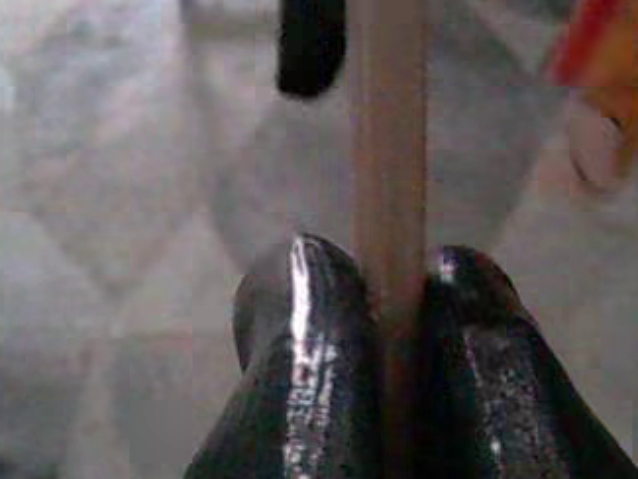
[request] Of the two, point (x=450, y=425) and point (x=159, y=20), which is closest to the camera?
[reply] Point (x=450, y=425)
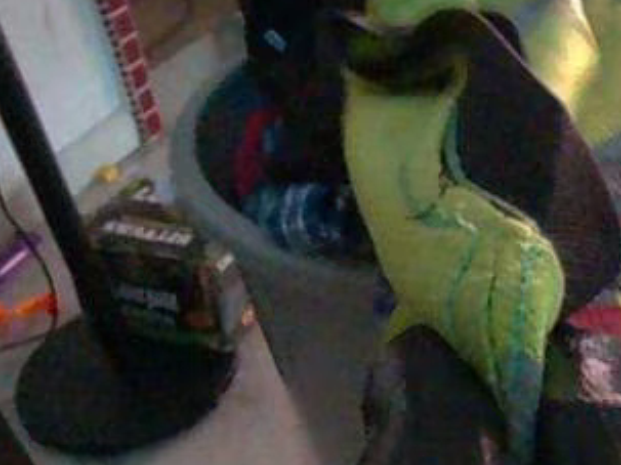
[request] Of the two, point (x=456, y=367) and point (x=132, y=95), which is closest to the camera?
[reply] Point (x=456, y=367)
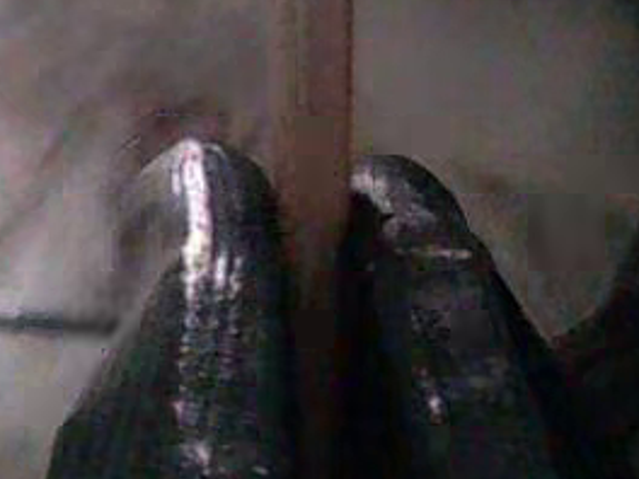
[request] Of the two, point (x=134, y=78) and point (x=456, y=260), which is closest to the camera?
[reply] Point (x=456, y=260)
